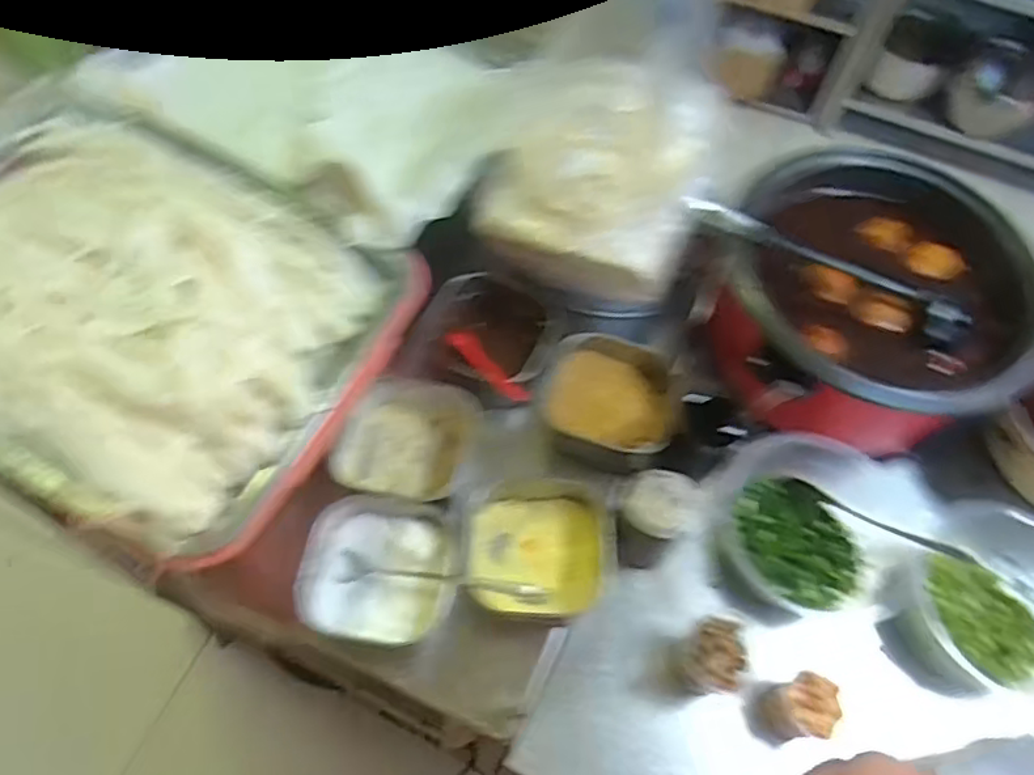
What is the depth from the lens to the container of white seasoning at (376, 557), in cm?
54.4
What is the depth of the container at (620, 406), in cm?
63.4
